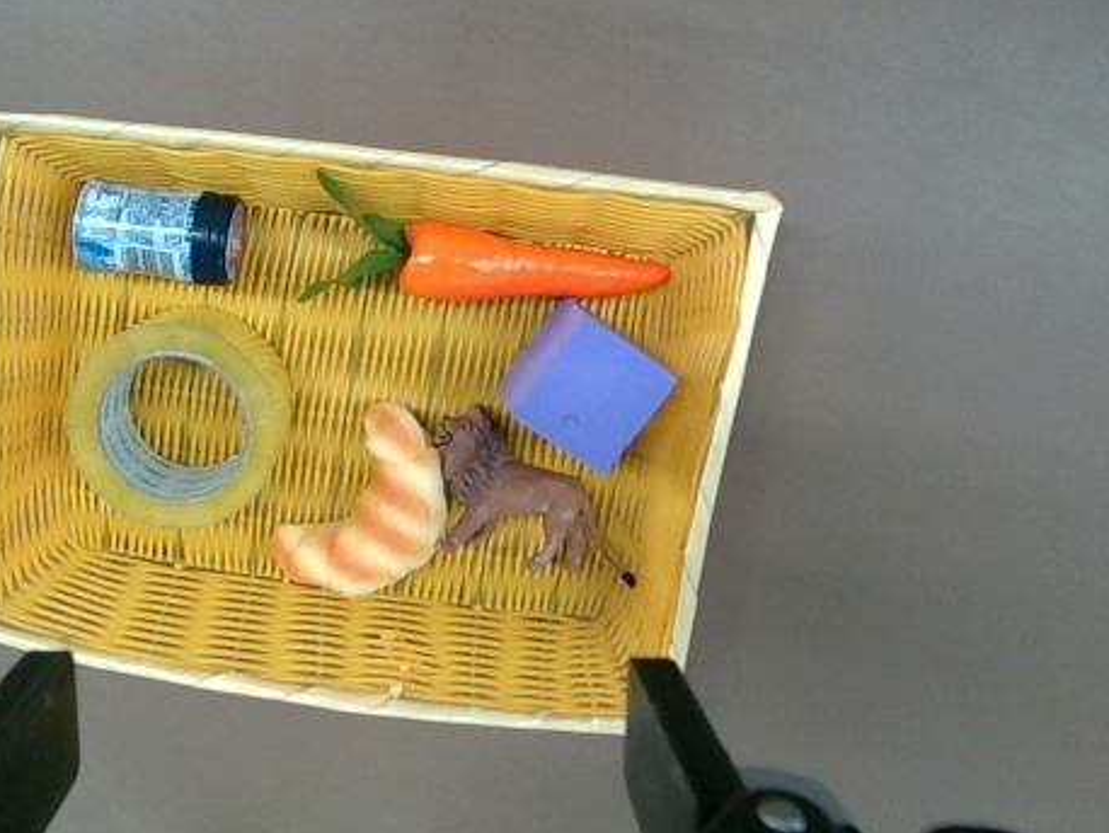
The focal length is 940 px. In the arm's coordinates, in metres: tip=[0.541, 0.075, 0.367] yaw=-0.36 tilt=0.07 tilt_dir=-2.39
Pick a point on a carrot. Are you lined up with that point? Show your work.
Carrot: pixel (451, 262)
Where the gripper would land: (415, 330)
Gap right in the image ≈ 0.020 m
Gap up in the image ≈ 0.042 m
Image right, in the arm's axes = (cos(yaw), sin(yaw)) = (cos(-0.36), sin(-0.36)) = (0.936, -0.352)
Image up, in the arm's axes = (-sin(yaw), cos(yaw)) = (0.352, 0.936)
Move = gap right * image right + gap up * image up = 0.020 * (0.936, -0.352) + 0.042 * (0.352, 0.936) = (0.034, 0.032) m
Goal = tip + move = (0.541, 0.075) + (0.034, 0.032) = (0.575, 0.107) m
Length of the move = sqrt(0.034^2 + 0.032^2) = 0.047 m
Lined up (within 0.02 m)? 0.047 >= 0.02, so no
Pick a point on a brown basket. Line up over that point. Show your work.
Brown basket: pixel (478, 638)
Where the gripper would land: (415, 330)
Gap right in the image ≈ 0.034 m
Gap up in the image ≈ -0.174 m
Image right, in the arm's axes = (cos(yaw), sin(yaw)) = (cos(-0.36), sin(-0.36)) = (0.936, -0.352)
Image up, in the arm's axes = (-sin(yaw), cos(yaw)) = (0.352, 0.936)
Move = gap right * image right + gap up * image up = 0.034 * (0.936, -0.352) + (-0.174) * (0.352, 0.936) = (-0.029, -0.175) m
Goal = tip + move = (0.541, 0.075) + (-0.029, -0.175) = (0.512, -0.100) m
Length of the move = sqrt((-0.029)^2 + (-0.175)^2) = 0.177 m
Lined up before moving (within 0.02 m)? 0.177 >= 0.02, so no
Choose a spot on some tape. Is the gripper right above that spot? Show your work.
Tape: pixel (144, 485)
Where the gripper would land: (415, 330)
Gap right in the image ≈ -0.146 m
Gap up in the image ≈ -0.076 m
Image right, in the arm's axes = (cos(yaw), sin(yaw)) = (cos(-0.36), sin(-0.36)) = (0.936, -0.352)
Image up, in the arm's axes = (-sin(yaw), cos(yaw)) = (0.352, 0.936)
Move = gap right * image right + gap up * image up = -0.146 * (0.936, -0.352) + (-0.076) * (0.352, 0.936) = (-0.163, -0.020) m
Goal = tip + move = (0.541, 0.075) + (-0.163, -0.020) = (0.378, 0.055) m
Length of the move = sqrt((-0.163)^2 + (-0.020)^2) = 0.164 m
Lined up (within 0.02 m)? 0.164 >= 0.02, so no
